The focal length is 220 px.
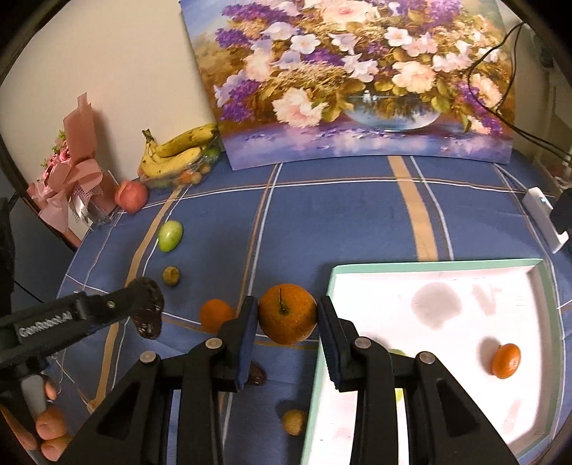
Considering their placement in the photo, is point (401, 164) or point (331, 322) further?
point (401, 164)

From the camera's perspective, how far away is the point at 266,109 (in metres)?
0.309

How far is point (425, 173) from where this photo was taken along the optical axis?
0.276 meters

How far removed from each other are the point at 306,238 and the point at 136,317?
7.85 inches

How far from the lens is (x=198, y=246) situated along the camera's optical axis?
11.82 inches

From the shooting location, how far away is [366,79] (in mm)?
243

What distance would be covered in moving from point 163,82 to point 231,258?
42.2 cm

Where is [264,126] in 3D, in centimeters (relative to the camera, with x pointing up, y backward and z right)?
(20.0, -33.1, -3.6)

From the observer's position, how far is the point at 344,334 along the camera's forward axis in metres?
0.080

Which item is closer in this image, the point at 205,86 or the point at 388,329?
the point at 388,329

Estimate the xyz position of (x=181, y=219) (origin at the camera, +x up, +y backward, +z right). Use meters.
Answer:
(0.045, -0.351, -0.181)

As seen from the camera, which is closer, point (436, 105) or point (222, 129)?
point (436, 105)

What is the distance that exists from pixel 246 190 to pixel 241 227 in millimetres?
82

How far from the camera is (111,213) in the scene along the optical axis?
1.504 ft

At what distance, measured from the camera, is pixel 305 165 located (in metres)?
0.352

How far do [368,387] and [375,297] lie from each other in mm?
160

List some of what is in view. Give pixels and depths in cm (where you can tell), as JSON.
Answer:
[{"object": "small tangerine", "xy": [505, 360]}, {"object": "smaller orange", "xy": [214, 315], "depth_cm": 20.3}, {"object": "shallow white tray", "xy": [429, 275], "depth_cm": 18.6}, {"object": "floral painting", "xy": [350, 82], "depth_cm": 25.3}]

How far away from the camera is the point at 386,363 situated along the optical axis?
6.0 centimetres
